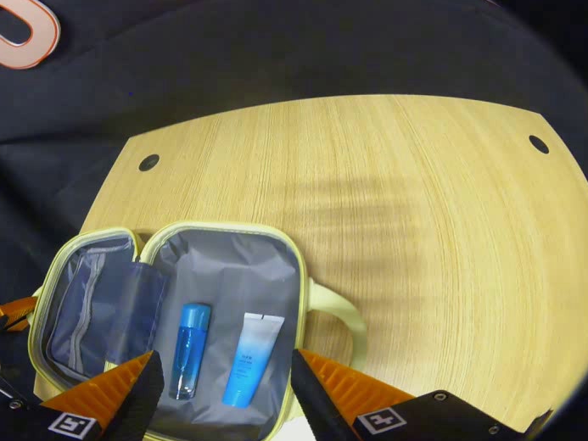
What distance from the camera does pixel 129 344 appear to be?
0.731 feet

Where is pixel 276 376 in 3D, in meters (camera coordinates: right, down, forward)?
(-0.007, 0.172, 0.229)

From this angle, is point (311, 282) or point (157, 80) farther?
point (157, 80)

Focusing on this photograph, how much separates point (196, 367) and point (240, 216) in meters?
0.251

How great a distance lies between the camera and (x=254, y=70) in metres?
0.402

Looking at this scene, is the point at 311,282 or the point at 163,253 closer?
the point at 311,282

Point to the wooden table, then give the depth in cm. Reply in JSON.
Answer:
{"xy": [422, 210], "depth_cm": 35.7}

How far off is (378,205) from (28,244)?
93.5 centimetres

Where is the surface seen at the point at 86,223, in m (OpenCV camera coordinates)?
(-0.447, -0.002, 0.468)

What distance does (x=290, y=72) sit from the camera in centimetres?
40.7

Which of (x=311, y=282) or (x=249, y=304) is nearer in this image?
(x=311, y=282)

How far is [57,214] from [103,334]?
555 mm

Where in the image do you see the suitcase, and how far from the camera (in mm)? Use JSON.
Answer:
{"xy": [166, 332], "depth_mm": 271}

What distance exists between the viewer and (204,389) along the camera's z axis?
22.8 centimetres

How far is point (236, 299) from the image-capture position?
0.293 m

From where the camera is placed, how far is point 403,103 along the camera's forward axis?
47.5cm

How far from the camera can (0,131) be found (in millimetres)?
333

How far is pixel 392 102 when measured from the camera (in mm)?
484

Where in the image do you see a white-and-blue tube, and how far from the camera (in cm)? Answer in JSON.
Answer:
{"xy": [254, 346], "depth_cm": 24.2}

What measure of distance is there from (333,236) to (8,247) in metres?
0.901
